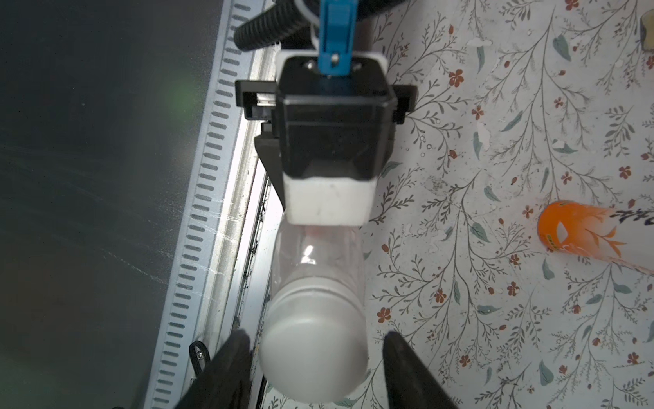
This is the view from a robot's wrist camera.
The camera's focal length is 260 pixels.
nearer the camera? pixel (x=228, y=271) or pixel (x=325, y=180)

pixel (x=325, y=180)

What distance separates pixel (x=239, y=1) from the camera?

approx. 10.9 in

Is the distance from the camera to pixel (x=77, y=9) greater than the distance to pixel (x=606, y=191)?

nope

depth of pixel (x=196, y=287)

approx. 11.9 in

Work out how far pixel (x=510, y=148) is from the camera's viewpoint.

approx. 12.9 in

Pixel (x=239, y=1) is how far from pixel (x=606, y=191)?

approx. 19.4 in

